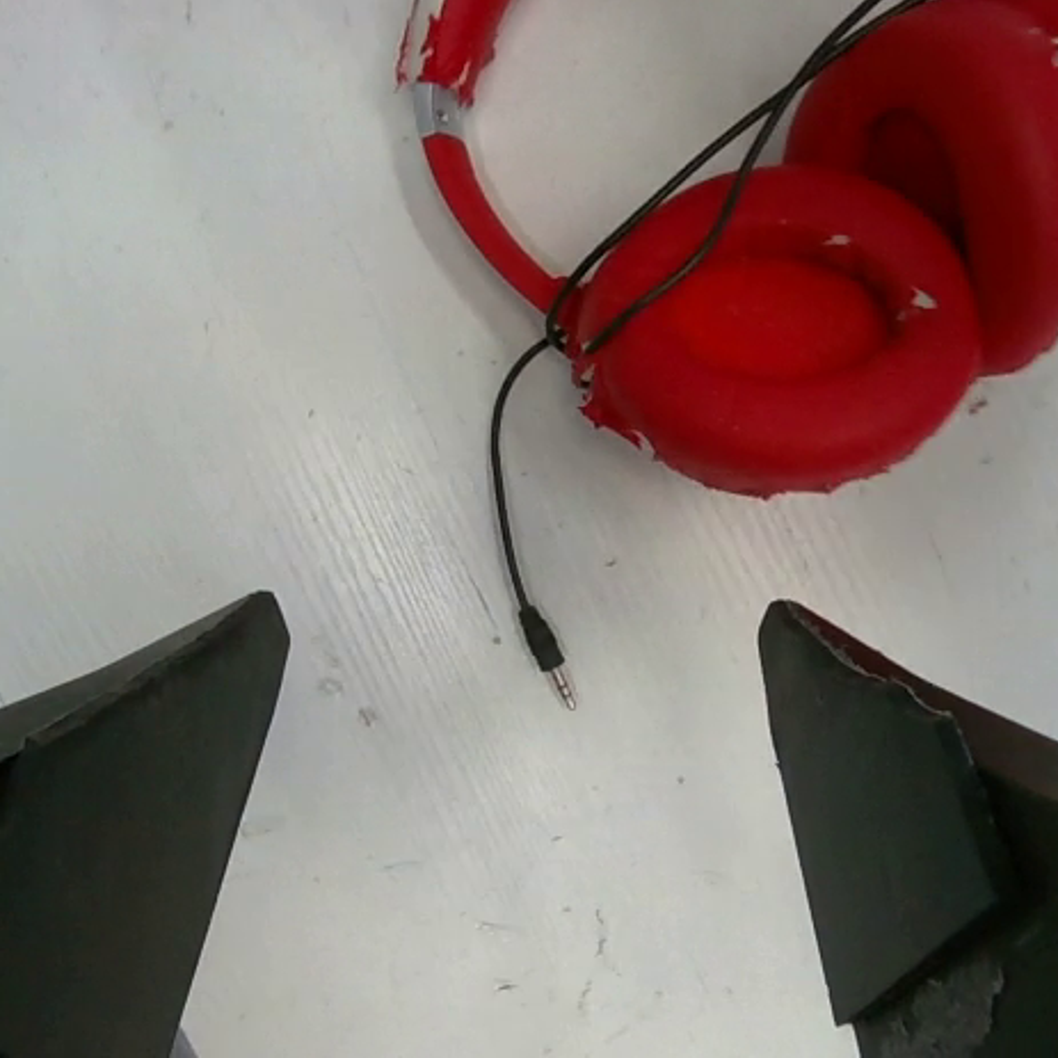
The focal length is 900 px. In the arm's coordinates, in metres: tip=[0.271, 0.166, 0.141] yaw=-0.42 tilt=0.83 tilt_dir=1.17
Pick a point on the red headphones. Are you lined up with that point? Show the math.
Red headphones: pixel (915, 252)
Where the gripper would land, going straight down: (544, 552)
Offset right in the image ~ 0.086 m
Offset up in the image ~ 0.075 m
Image right, in the arm's axes = (cos(yaw), sin(yaw)) = (cos(-0.42), sin(-0.42)) = (0.913, -0.408)
Image up, in the arm's axes = (-sin(yaw), cos(yaw)) = (0.408, 0.913)
Move = offset right * image right + offset up * image up = 0.086 * (0.913, -0.408) + 0.075 * (0.408, 0.913) = (0.109, 0.033) m
New position = tip + move = (0.271, 0.166) + (0.109, 0.033) = (0.380, 0.199) m
Length of the move = sqrt(0.109**2 + 0.033**2) = 0.114 m
Lined up (within 0.02 m)? 0.114 >= 0.02, so no
